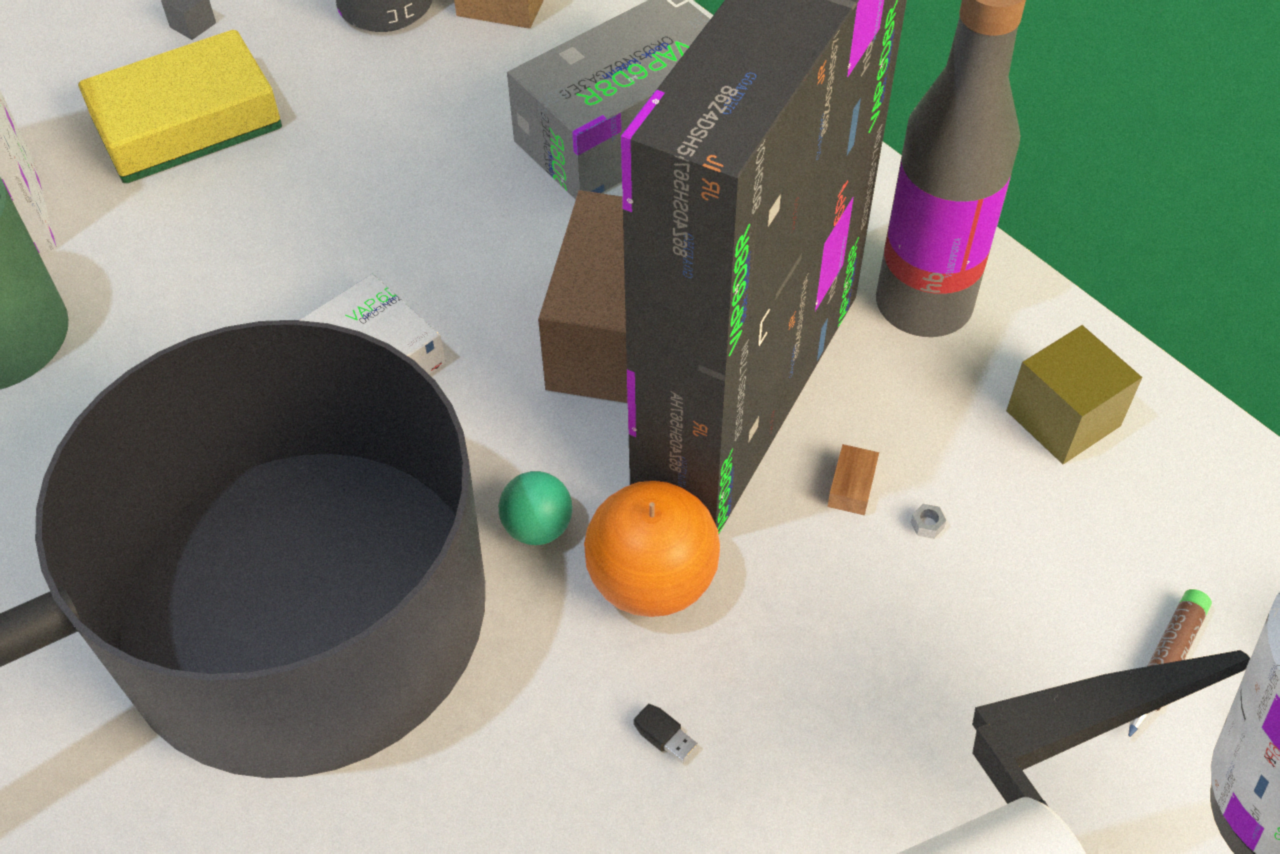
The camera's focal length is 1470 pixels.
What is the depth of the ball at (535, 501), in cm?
76.5
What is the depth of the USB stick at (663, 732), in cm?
71.3
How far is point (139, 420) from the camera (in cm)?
74.4
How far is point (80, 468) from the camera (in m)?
0.71
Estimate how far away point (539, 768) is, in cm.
72.2
